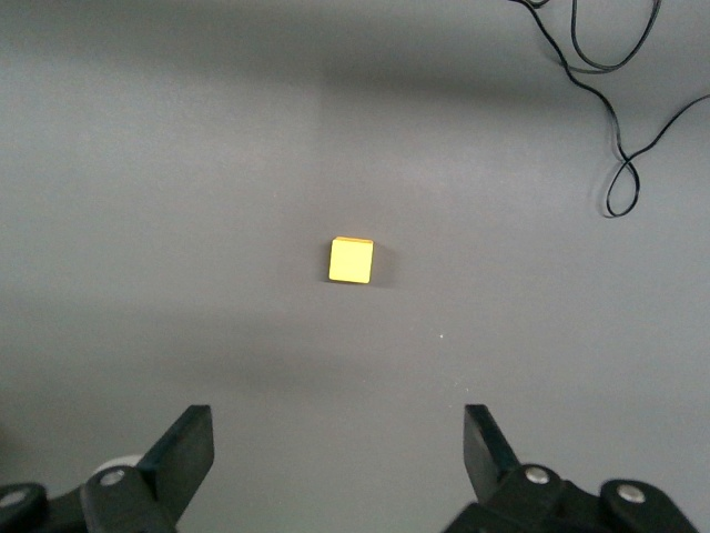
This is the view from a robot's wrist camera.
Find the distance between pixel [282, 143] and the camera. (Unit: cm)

Looking through the camera, pixel [282, 143] is about 56.5 cm away.

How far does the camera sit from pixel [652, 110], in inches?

In this image, the depth of pixel [652, 110] is roughly 21.3 in.

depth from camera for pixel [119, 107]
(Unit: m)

The depth of pixel [119, 107] is 0.566 m.

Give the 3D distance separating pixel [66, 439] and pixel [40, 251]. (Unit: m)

Between pixel [66, 439] and pixel [40, 251], the distance is 0.281 m.

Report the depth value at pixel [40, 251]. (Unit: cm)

Pixel [40, 251] sits 59.7 cm from the camera.

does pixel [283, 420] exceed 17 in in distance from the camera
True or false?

True.

